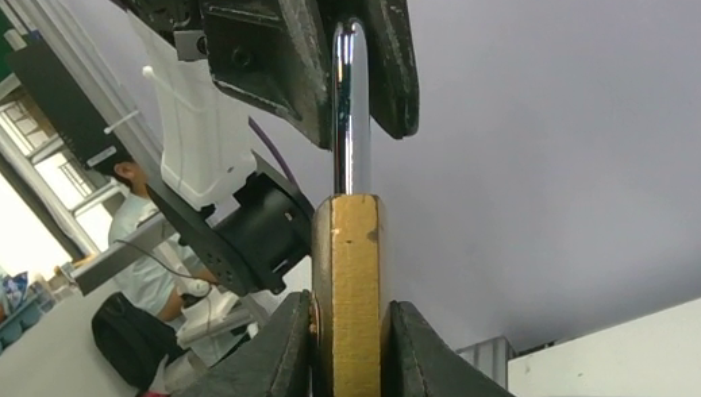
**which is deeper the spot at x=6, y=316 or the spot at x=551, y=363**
The spot at x=6, y=316

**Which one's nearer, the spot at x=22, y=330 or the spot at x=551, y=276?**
The spot at x=551, y=276

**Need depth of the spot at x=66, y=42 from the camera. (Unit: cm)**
Approximately 75.8 cm

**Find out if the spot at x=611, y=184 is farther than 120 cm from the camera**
No

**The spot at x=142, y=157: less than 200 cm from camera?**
Yes

